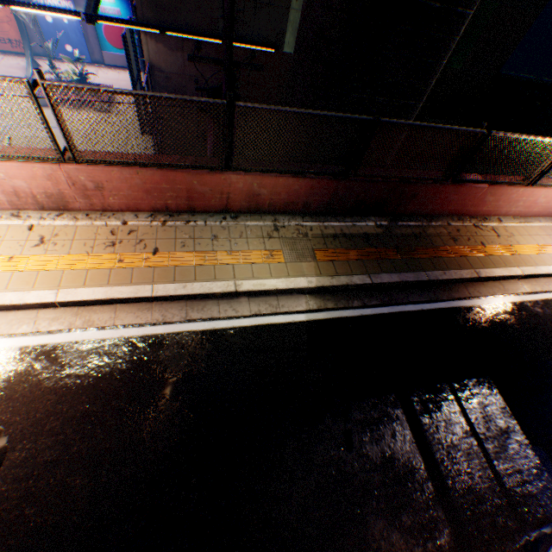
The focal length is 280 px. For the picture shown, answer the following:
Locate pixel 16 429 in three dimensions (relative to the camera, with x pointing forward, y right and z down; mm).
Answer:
(3422, -3213, 1909)

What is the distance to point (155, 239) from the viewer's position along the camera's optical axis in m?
5.26

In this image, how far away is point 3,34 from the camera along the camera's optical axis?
62.6 feet

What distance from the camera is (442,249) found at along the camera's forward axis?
6617 mm

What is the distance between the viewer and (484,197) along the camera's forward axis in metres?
7.10

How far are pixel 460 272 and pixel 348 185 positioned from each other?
3239 millimetres

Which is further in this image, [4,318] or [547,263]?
[547,263]

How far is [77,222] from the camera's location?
5152mm

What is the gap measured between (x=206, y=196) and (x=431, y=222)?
224 inches

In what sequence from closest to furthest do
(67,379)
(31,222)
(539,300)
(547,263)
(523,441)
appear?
(67,379) → (523,441) → (31,222) → (539,300) → (547,263)

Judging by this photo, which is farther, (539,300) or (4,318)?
(539,300)

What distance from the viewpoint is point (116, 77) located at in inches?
833

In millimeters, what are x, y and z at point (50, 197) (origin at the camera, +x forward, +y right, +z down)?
(4930, -4028, -1394)

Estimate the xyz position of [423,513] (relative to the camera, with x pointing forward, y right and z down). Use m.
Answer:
(3.68, 1.97, 3.17)

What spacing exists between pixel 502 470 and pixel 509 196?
6.46m

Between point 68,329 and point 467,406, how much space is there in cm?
657

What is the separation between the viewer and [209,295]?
4.86 meters

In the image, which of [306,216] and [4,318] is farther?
[306,216]

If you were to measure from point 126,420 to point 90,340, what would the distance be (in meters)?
1.36

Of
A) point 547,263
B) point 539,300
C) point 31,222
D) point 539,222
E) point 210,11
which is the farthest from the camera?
point 210,11

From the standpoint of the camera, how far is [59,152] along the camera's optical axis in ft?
14.1

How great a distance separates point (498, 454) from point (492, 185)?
592cm

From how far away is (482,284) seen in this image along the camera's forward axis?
255 inches
